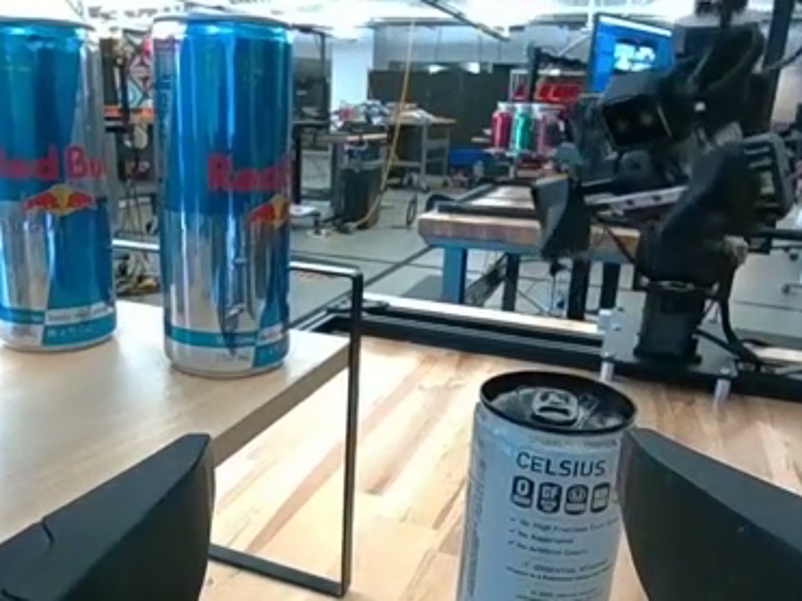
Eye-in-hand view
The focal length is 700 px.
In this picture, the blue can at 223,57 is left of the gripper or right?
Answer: Left
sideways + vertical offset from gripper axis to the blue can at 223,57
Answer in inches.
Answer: Left: 2.2 in, up: 2.7 in
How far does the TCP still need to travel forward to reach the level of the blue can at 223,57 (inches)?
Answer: ~6.8 in
